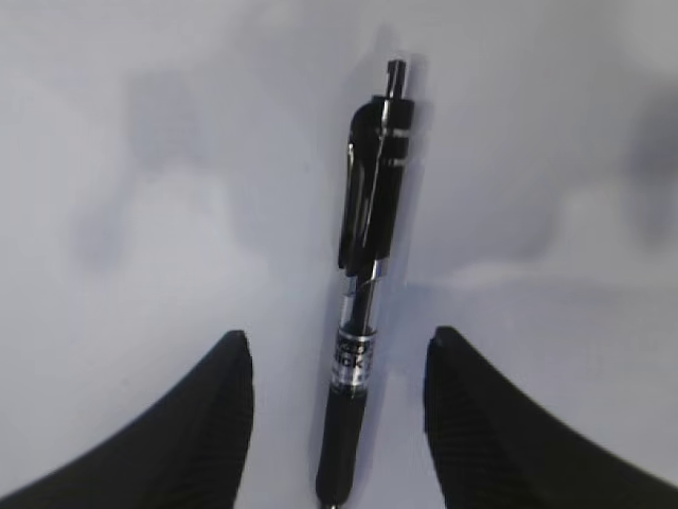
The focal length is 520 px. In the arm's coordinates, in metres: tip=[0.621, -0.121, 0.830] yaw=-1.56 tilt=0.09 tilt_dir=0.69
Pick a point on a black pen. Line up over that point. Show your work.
Black pen: at (366, 275)
Spot straight below the gripper: (340, 288)
Gap right in the picture ≈ 0.007 m
Gap up in the picture ≈ 0.006 m
Picture right, in the arm's axes = (cos(yaw), sin(yaw)) = (cos(-1.56), sin(-1.56)) = (0.011, -1.000)
Picture up, in the arm's axes = (-sin(yaw), cos(yaw)) = (1.000, 0.011)
Move = gap right * picture right + gap up * picture up = 0.007 * (0.011, -1.000) + 0.006 * (1.000, 0.011) = (0.006, -0.007) m
Goal = tip + move = (0.621, -0.121) + (0.006, -0.007) = (0.627, -0.128) m
Distance to move = sqrt(0.006^2 + (-0.007)^2) = 0.009 m
Lined up before moving (within 0.02 m)? 0.009 < 0.02, so yes
